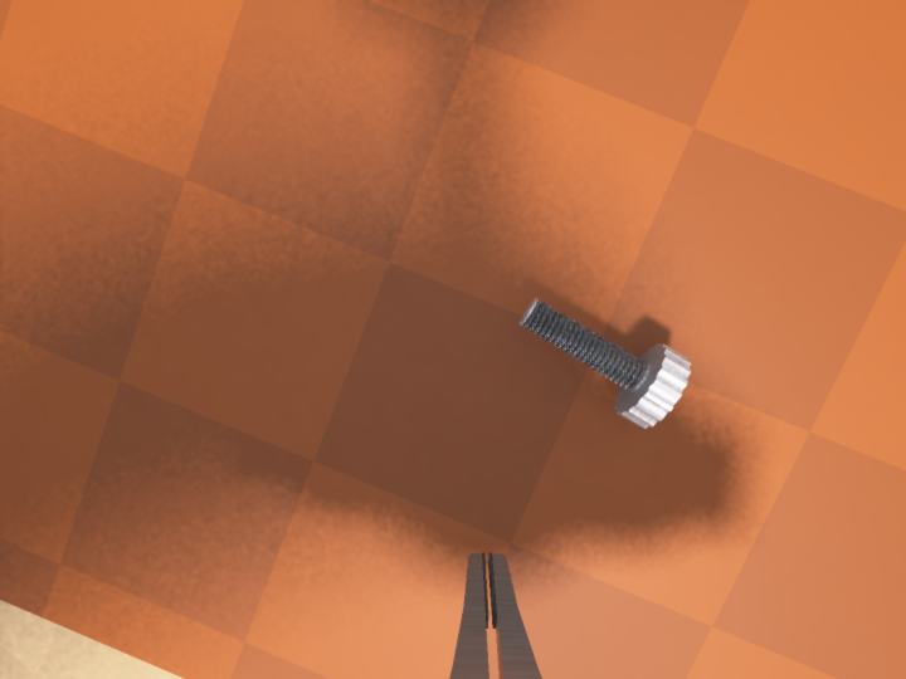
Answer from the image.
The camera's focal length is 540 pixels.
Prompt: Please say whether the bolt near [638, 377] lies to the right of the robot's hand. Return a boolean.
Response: true

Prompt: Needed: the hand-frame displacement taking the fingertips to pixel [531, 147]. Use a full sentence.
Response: In gripper coordinates, the offset from the fingertips to pixel [531, 147] is 1.1 cm right, 9.2 cm up and 3.9 cm forward.

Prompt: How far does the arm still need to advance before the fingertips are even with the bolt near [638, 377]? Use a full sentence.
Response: In the pointing direction, the distance still to close between the jaws and the bolt near [638, 377] is 1.0 cm.

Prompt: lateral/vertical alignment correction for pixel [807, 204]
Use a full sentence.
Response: For the TCP to aim directly at pixel [807, 204], the required in-plane correction is 7.6 cm right and 8.0 cm up.

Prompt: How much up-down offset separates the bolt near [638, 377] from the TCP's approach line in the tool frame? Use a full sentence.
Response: In the eye-in-hand camera, the up/down gap between the gripper's aim and the bolt near [638, 377] is 4.5 cm up.

